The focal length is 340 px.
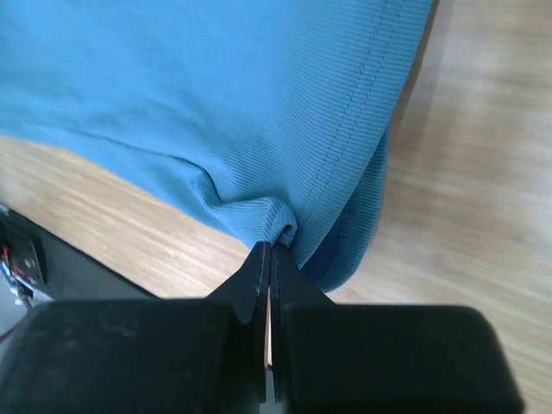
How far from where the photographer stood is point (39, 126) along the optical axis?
273mm

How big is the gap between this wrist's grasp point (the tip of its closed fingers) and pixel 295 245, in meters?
0.012

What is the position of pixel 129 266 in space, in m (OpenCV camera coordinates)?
(-0.134, 0.055, 0.305)

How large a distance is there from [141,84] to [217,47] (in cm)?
6.3

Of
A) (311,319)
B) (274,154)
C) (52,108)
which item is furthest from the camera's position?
(52,108)

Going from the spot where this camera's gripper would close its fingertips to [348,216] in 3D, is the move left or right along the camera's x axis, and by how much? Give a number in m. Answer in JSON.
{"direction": "right", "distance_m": 0.036}

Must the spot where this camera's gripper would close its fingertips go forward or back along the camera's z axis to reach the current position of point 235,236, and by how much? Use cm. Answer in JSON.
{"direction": "forward", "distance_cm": 6.1}

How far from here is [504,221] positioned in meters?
0.134

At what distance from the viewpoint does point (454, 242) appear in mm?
148

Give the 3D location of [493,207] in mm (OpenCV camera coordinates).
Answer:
(87, 0, 135)

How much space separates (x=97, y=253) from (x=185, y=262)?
0.127m

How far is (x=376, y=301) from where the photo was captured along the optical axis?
0.180 metres

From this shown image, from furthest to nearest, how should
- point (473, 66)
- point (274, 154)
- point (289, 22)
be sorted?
point (274, 154)
point (289, 22)
point (473, 66)

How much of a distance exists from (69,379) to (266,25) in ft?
0.516

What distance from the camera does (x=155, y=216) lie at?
257 millimetres

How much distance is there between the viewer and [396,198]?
155 mm

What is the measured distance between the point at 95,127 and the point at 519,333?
27.6cm

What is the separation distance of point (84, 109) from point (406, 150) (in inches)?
8.65

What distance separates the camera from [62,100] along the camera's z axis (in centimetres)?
24.9

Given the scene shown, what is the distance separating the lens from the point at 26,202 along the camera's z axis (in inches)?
14.78

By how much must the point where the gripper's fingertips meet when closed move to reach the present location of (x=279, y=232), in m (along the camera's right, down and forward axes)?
(0.004, -0.006, 0.002)

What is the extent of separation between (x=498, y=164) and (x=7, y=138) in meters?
0.425

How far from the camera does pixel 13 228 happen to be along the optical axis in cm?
39.7

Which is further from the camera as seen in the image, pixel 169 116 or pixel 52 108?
pixel 52 108

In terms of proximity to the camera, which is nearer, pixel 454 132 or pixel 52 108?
pixel 454 132

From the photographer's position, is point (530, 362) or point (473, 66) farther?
point (530, 362)

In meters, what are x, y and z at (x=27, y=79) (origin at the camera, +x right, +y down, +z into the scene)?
(-0.196, -0.099, 0.262)
